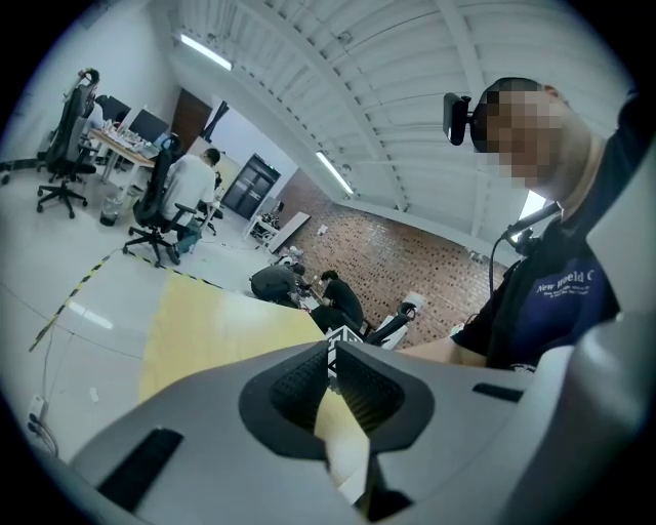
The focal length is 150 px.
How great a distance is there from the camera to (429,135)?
136.8cm

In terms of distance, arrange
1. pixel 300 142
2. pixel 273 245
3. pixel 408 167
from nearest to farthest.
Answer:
pixel 408 167, pixel 300 142, pixel 273 245

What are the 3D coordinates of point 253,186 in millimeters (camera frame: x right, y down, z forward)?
(-3212, -3246, 5746)

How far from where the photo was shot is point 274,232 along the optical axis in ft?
14.378

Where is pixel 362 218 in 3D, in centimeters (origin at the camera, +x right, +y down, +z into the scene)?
(79.9, -110.3, 373.2)

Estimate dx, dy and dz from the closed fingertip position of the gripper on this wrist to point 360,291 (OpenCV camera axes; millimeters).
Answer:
(586, 511, 2891)

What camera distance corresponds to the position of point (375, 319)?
2.589m

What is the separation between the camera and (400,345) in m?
2.160

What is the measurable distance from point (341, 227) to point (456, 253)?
2735 mm

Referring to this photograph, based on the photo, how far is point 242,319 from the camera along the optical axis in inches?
17.10

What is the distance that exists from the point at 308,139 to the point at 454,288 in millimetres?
3909

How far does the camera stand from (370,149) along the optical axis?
2017 mm

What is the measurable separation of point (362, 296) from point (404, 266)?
3.210 ft

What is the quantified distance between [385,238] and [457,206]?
58.19 inches

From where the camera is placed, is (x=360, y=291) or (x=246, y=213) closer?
(x=360, y=291)

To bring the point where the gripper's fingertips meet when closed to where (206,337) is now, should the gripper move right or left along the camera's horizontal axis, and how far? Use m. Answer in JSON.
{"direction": "left", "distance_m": 0.291}

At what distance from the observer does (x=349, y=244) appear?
367.4cm

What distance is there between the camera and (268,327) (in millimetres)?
485

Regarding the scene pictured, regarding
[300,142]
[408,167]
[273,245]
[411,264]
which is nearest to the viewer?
[408,167]

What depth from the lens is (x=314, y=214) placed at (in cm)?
510.8

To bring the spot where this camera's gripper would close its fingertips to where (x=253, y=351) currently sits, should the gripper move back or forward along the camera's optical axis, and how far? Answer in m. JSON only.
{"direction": "forward", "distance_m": 0.239}

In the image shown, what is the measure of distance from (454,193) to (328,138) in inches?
98.50

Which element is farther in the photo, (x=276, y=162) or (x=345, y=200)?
(x=276, y=162)

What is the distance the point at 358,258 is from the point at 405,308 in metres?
2.019

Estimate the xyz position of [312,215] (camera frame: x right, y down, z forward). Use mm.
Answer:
(-620, -1629, 5175)

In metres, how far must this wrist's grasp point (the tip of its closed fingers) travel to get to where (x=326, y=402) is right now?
0.386

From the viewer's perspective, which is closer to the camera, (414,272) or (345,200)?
(414,272)
